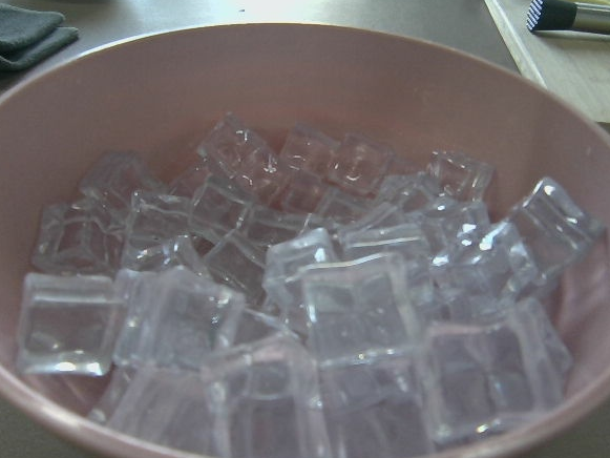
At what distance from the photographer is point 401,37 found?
21.3 cm

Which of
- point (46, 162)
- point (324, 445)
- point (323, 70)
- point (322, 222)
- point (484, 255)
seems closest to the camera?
point (324, 445)

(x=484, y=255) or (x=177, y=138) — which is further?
(x=177, y=138)

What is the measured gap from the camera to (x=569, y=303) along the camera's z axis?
147 millimetres

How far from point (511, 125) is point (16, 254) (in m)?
0.183

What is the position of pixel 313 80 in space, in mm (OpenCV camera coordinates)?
(4, -70, 230)

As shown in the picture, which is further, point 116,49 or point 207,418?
point 116,49

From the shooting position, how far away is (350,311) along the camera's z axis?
4.68 inches

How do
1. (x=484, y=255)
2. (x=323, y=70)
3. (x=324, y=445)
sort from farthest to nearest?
(x=323, y=70), (x=484, y=255), (x=324, y=445)

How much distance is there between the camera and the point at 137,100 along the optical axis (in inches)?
7.94

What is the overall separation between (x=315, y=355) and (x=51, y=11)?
1.715 ft

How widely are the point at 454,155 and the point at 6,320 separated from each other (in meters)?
0.175

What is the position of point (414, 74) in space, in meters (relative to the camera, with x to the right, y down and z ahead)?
(0.048, -0.069, 0.216)

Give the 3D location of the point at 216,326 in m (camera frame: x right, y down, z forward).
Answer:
(-0.023, 0.025, 0.126)

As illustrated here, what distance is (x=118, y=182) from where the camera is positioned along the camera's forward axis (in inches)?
7.53

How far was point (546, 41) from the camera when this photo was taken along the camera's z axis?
448 millimetres

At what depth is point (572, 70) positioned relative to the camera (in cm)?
40.0

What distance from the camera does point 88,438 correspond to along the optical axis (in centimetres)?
7.7

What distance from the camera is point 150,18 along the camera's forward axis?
488mm

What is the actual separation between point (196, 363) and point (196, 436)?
1.9 cm

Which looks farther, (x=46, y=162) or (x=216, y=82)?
(x=216, y=82)

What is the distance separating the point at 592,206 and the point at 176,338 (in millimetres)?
133
